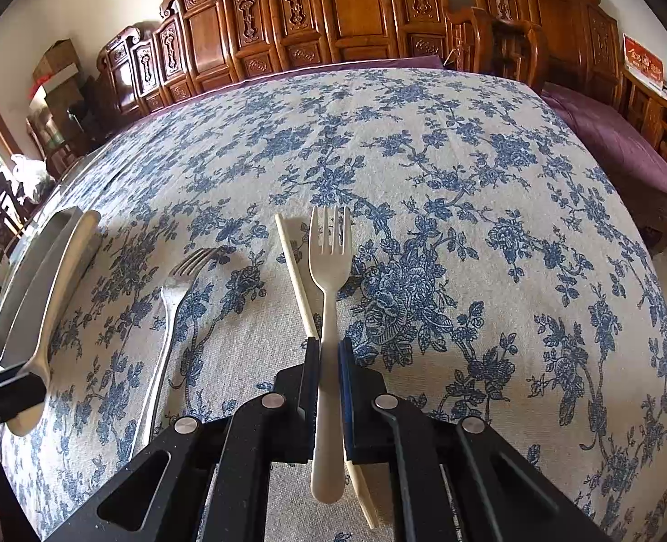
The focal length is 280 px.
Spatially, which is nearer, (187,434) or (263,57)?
(187,434)

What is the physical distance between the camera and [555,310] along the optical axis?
0.395 feet

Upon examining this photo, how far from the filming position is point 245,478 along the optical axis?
0.048 m

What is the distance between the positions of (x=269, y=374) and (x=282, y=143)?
232mm

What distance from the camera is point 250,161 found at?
0.259 m

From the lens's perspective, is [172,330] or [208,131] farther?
[208,131]

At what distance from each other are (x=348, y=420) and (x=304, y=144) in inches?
9.97

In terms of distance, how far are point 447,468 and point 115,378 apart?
20.3cm

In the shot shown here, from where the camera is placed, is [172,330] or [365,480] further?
[172,330]

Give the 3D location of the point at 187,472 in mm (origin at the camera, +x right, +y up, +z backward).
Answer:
(-35, -48, -47)

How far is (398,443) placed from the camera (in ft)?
0.200

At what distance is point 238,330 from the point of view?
0.149 m

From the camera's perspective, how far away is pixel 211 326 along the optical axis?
0.154m

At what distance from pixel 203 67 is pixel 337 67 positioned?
70.1cm

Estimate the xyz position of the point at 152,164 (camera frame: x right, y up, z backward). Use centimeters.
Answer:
(-26.9, 16.2, -33.3)

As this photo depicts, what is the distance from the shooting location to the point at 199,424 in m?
0.063

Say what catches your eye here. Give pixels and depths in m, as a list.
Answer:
- cream fork (329, 262): 0.156 m

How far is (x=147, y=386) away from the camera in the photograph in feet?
0.445
